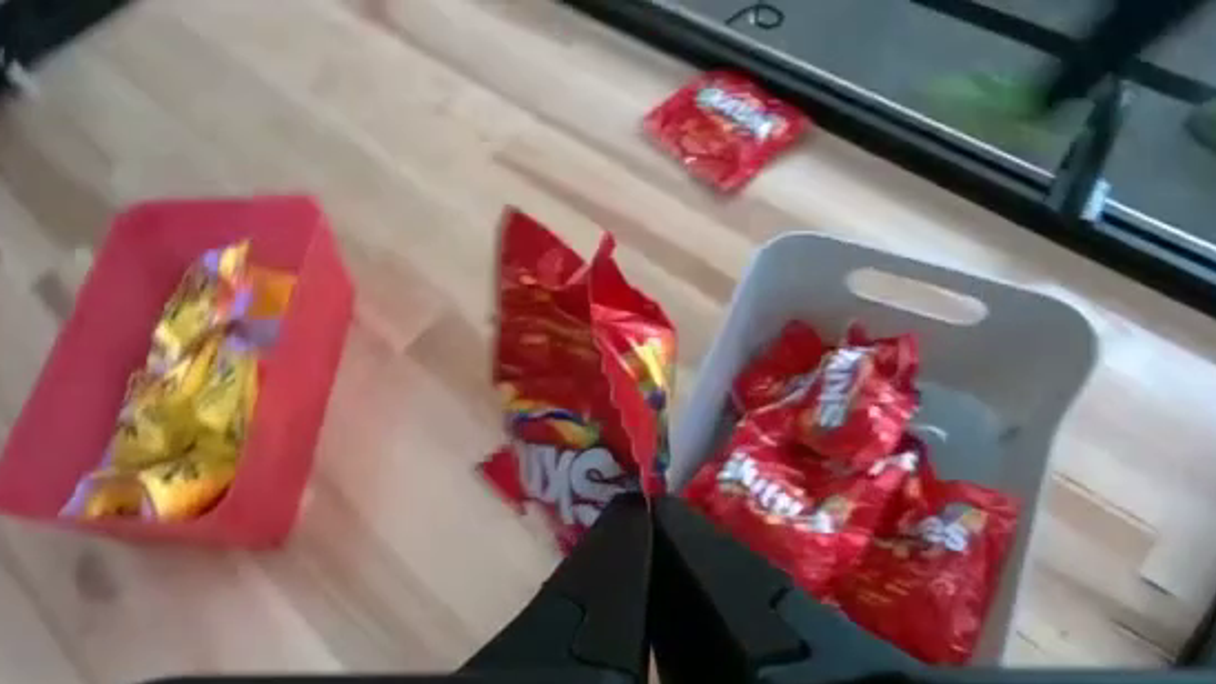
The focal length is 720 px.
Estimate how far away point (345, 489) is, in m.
0.378
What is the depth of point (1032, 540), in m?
0.264
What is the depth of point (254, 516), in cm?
33.2
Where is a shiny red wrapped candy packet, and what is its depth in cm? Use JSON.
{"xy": [578, 400], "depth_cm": 12.0}
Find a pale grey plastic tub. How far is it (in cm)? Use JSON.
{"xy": [1035, 334], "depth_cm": 29.5}
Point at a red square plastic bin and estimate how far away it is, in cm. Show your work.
Pixel: (296, 354)
Opposite edges: (60, 329), (326, 400)
Size in the image = sqrt((326 - 60)^2 + (400 - 329)^2) = 275 px
Actual size: about 13.7 cm
Depth = focal length * actual size / size in the image = 720 * 13.7 / 275 = 35.9 cm
